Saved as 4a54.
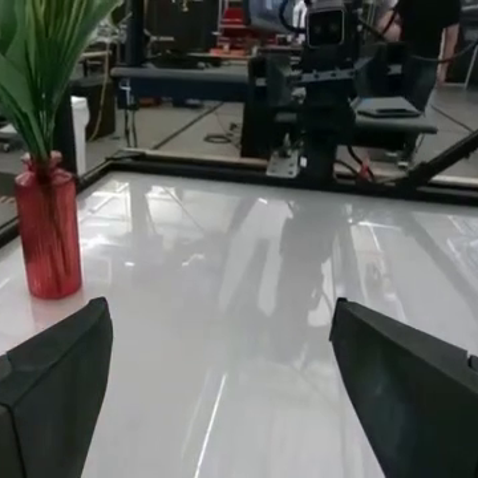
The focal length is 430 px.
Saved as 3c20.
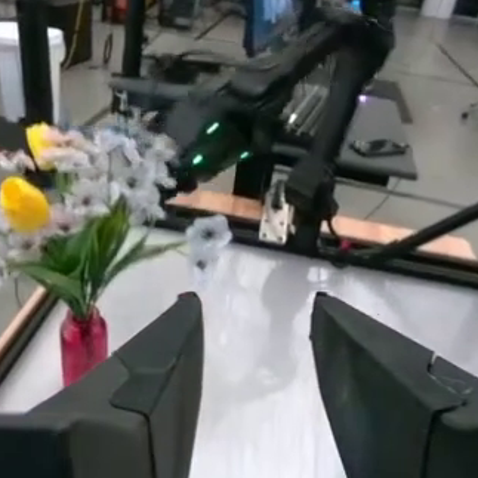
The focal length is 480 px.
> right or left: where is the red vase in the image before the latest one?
left
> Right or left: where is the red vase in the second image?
left
